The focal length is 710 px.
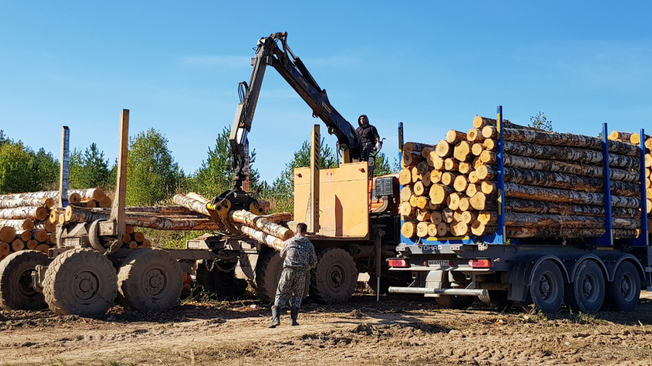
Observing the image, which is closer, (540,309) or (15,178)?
(540,309)

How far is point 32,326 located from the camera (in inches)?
424

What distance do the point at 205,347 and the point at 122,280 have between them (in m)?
3.61

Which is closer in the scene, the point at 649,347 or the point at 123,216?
the point at 649,347

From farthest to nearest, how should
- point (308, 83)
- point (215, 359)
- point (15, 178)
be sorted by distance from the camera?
point (15, 178), point (308, 83), point (215, 359)

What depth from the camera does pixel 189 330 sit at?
34.5 ft

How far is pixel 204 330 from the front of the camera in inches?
416

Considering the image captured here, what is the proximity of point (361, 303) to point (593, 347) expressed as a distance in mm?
6323

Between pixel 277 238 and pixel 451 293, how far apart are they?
3284 millimetres

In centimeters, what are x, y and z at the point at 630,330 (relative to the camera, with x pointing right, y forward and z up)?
(480, 1127, -234)

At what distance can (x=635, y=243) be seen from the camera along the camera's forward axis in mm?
15301

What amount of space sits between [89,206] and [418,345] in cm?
868

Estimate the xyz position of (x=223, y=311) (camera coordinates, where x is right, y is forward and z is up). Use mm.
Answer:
(-1903, 13198, -2397)

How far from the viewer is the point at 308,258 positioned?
36.7 ft

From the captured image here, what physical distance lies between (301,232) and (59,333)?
152 inches

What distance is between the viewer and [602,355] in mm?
8977

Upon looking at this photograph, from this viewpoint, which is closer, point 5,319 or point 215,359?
point 215,359

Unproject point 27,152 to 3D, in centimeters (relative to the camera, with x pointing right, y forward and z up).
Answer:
(-2043, 4851, 209)

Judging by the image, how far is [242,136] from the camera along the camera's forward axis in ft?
49.6

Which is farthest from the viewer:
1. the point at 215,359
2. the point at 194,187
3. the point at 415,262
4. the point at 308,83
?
the point at 194,187

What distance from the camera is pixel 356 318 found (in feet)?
38.9

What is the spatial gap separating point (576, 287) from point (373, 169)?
5837mm

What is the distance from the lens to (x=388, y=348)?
9286mm
